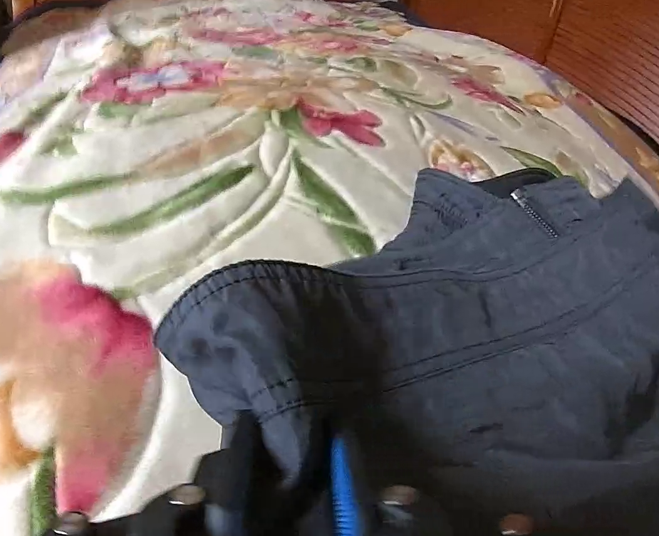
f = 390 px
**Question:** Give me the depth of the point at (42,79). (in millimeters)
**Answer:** The point at (42,79) sits about 466 millimetres away.

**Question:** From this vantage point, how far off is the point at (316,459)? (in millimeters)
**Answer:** I'd estimate 100 millimetres.

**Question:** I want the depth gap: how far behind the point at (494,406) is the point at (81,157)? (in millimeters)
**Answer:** Depth difference is 118 millimetres.

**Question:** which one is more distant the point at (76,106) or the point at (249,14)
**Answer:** My answer is the point at (249,14).

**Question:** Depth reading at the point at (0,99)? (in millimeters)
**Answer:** Looks like 403 millimetres.

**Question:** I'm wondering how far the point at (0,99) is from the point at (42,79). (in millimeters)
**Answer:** Around 87 millimetres, point to point.

